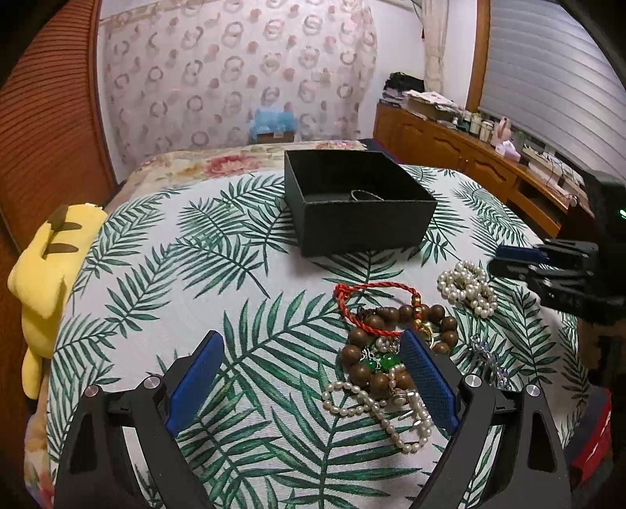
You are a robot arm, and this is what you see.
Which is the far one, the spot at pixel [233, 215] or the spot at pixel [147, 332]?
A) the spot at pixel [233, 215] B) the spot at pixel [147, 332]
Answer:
A
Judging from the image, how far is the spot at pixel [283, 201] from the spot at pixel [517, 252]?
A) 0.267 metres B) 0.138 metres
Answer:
A
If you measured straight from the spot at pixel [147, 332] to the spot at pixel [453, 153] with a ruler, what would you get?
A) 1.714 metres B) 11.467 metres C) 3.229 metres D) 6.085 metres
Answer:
A
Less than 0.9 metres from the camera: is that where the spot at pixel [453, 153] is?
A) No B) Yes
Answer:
A
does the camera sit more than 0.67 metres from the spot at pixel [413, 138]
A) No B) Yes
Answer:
B
